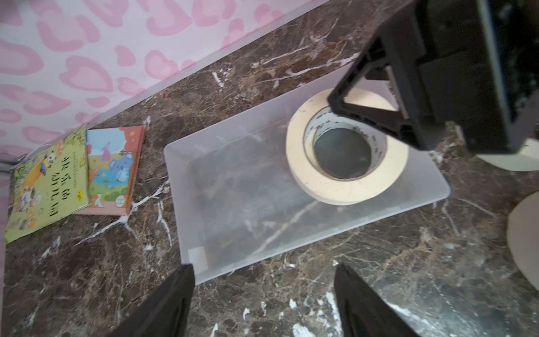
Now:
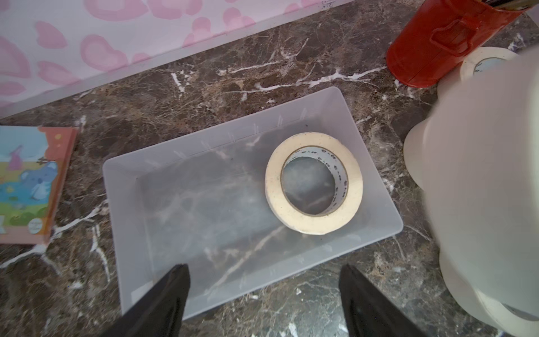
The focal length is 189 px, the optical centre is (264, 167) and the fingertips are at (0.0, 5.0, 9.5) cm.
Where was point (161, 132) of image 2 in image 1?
[206, 123]
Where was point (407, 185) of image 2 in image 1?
[460, 155]
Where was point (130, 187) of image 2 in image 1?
[184, 170]
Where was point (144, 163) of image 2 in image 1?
[194, 148]
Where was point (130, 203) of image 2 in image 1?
[185, 182]
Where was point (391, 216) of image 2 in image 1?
[436, 182]
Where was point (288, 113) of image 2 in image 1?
[317, 90]
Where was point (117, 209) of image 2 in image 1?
[176, 186]
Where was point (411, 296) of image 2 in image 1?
[469, 275]
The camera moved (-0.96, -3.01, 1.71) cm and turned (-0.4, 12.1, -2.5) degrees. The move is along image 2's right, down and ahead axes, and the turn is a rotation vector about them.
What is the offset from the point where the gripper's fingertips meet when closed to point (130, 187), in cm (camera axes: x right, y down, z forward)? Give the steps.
In image 1: (184, 170)
Lens distortion: small
Corrected for the turn = (184, 170) rotated by (0.4, -12.1, 2.5) degrees = (131, 164)
Parallax in y = 164 - 187 = -23 px
Pixels from centre = 164 - 167 = -3 px
Depth = (focal length * move down - pixels from centre * move ahead) / parallax = (189 * (-3.01) - (-3) * 1.71) / (-23) = (-568.89 - (-5.13)) / (-23) = -563.76 / (-23) = 24.5 cm
Right of the camera ≈ -17.3 cm
Down from the camera ≈ 2.4 cm
Offset = (right, down, depth) - fingertips = (-17.3, 2.4, 24.5) - (0.0, 5.0, 9.5) = (-17.3, -2.6, 15.0) cm
Between the fingers? no
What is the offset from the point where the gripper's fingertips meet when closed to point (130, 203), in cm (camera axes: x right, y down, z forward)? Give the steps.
In image 1: (185, 182)
Lens distortion: small
Corrected for the turn = (185, 182) rotated by (0.4, -12.1, 2.5) degrees = (132, 178)
Parallax in y = 178 - 203 = -25 px
Pixels from centre = 178 - 167 = 11 px
Depth = (focal length * move down - pixels from centre * move ahead) / parallax = (189 * (-3.01) - 11 * 1.71) / (-25) = (-568.89 - 18.81) / (-25) = -587.7 / (-25) = 23.5 cm
Right of the camera ≈ -16.6 cm
Down from the camera ≈ 4.2 cm
Offset = (right, down, depth) - fingertips = (-16.6, 4.2, 23.5) - (0.0, 5.0, 9.5) = (-16.6, -0.8, 14.0) cm
Between the fingers? no
